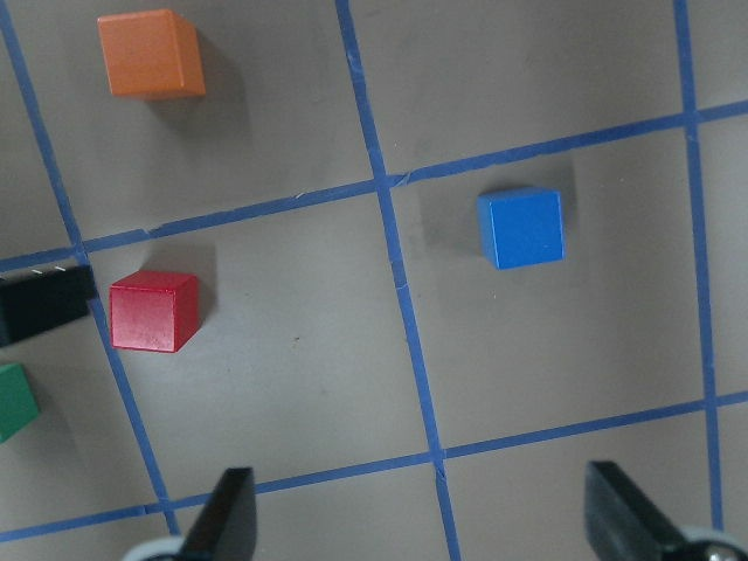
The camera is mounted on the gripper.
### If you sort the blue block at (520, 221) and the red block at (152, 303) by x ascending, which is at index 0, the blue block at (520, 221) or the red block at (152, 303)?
the red block

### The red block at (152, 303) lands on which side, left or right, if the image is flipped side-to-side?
right

